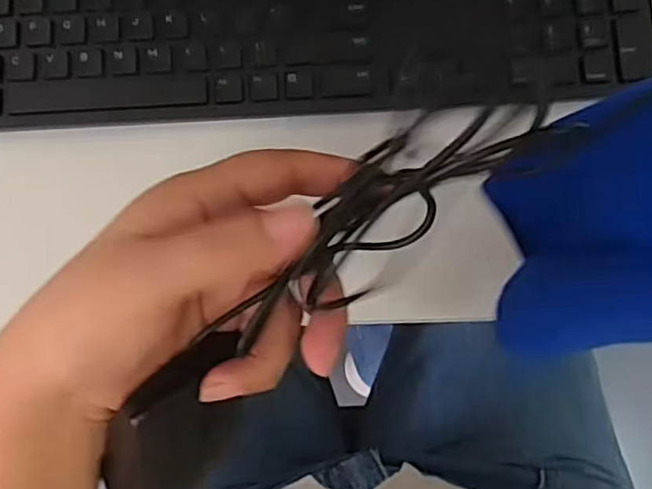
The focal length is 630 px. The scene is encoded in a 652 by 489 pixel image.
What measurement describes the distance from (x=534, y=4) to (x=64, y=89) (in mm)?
260

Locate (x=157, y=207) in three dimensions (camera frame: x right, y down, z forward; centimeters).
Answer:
(-6.0, -1.4, 21.5)

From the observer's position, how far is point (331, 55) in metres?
0.334

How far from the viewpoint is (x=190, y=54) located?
33.1 cm

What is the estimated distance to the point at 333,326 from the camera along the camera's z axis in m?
0.235

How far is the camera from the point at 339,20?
0.335 m

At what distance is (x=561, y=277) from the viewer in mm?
256

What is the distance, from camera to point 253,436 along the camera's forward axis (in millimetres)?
511

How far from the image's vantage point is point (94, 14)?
12.94 inches

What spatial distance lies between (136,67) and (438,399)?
361mm

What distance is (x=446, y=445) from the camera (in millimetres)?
532

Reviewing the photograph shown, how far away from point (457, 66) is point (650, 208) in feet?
0.467

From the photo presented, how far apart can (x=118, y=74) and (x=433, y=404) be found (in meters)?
0.367

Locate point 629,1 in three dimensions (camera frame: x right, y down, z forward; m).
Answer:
(0.162, -0.133, 0.342)

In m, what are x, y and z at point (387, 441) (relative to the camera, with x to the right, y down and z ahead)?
(0.050, 0.166, 0.567)

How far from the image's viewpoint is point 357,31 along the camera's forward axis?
1.101 ft
